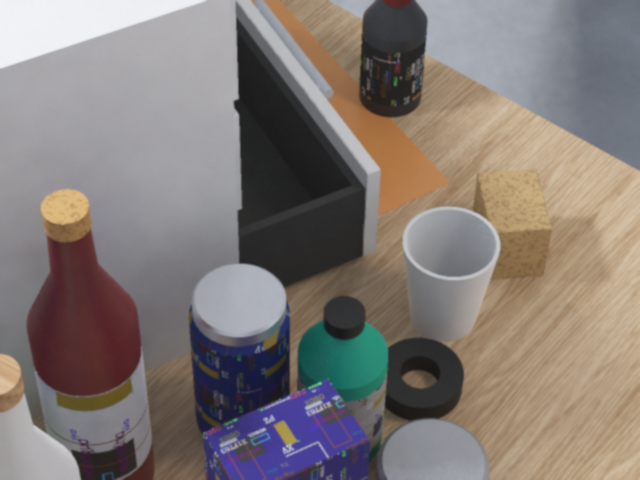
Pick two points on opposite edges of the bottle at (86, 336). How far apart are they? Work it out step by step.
Actual span ~ 7.4 cm
Edges: (29, 343), (139, 330)
Span in pixels = sqrt((139 - 29)**2 + (343 - 330)**2) = 111 px
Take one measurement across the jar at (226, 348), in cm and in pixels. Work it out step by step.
Actual span ~ 7.2 cm
Edges: (191, 351), (289, 344)
Span in pixels = sqrt((289 - 191)**2 + (351 - 344)**2) = 98 px
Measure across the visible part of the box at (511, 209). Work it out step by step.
Actual span ~ 9.1 cm
Edges: (509, 171), (516, 277)
Span in pixels = sqrt((516 - 509)**2 + (277 - 171)**2) = 106 px
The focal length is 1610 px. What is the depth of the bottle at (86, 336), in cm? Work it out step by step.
Depth = focal length * actual span / span in pixels = 1610 * 7.4 / 111 = 107.3 cm
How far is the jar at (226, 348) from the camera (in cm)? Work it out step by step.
Depth = focal length * actual span / span in pixels = 1610 * 7.2 / 98 = 118.3 cm
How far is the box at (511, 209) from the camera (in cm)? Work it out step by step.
Depth = focal length * actual span / span in pixels = 1610 * 9.1 / 106 = 138.2 cm
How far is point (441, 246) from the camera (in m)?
1.325
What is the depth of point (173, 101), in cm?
110.3
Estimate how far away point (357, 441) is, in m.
1.073
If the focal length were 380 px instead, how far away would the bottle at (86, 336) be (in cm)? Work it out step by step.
Depth = focal length * actual span / span in pixels = 380 * 7.4 / 111 = 25.3 cm
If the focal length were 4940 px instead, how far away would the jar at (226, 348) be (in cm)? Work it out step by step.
Depth = focal length * actual span / span in pixels = 4940 * 7.2 / 98 = 362.9 cm
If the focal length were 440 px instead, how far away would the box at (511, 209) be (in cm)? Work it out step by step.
Depth = focal length * actual span / span in pixels = 440 * 9.1 / 106 = 37.8 cm
